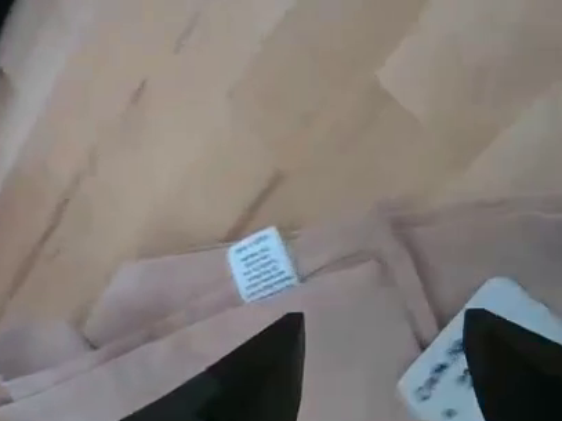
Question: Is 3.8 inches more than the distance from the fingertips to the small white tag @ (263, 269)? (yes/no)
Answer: yes

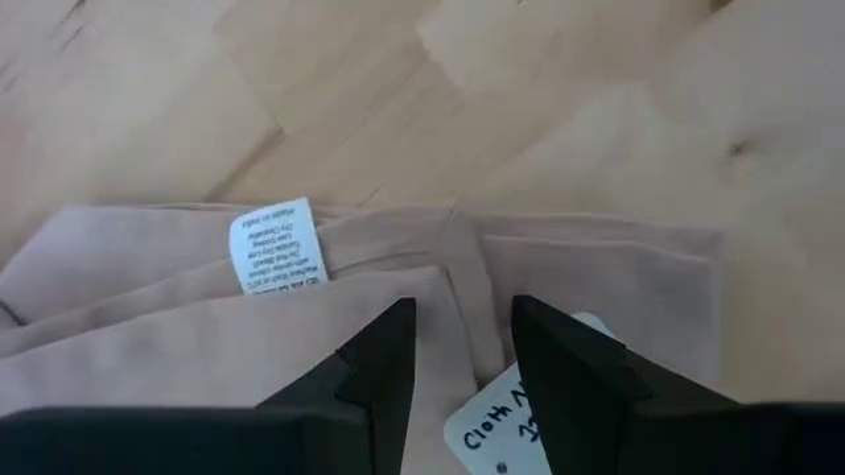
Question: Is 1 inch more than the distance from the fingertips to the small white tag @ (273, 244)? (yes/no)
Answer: no

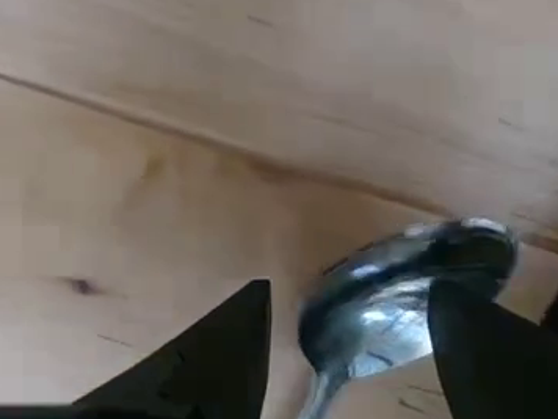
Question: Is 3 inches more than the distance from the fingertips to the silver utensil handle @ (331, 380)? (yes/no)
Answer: yes

